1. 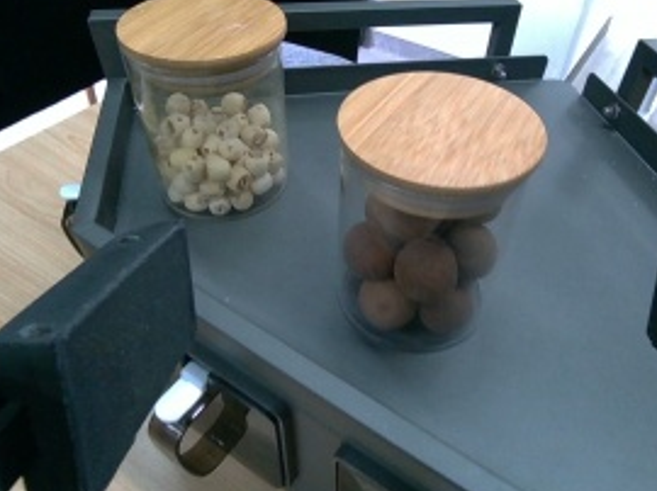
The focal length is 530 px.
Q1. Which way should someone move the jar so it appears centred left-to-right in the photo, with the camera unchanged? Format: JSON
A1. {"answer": "left"}

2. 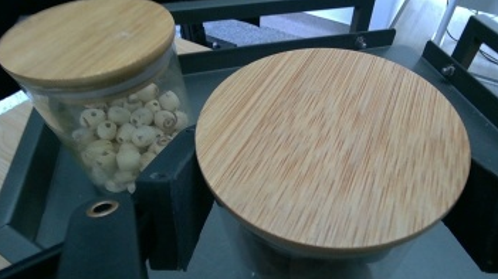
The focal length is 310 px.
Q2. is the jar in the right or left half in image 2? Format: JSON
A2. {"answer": "left"}

